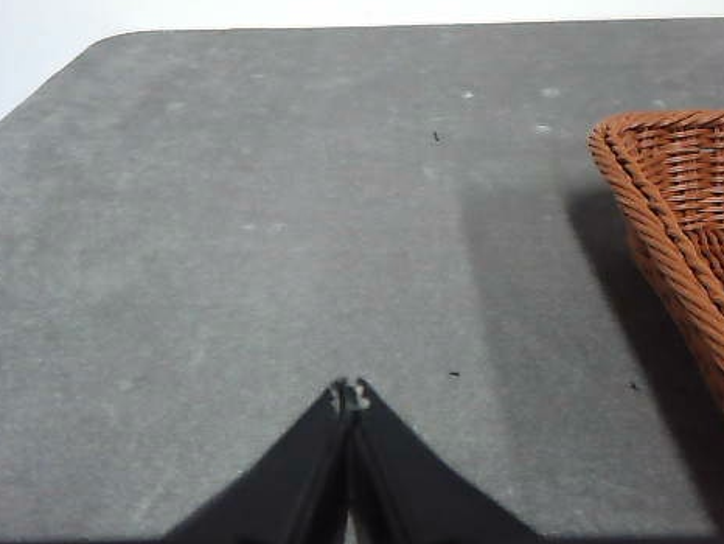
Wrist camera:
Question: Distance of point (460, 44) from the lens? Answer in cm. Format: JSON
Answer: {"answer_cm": 67.1}

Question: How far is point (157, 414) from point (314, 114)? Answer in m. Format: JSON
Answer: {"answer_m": 0.316}

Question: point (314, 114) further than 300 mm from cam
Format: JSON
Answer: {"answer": true}

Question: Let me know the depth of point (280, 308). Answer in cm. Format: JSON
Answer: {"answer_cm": 34.3}

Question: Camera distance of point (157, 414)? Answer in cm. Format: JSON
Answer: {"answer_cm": 28.8}

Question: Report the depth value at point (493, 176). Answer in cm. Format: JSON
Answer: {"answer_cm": 45.0}

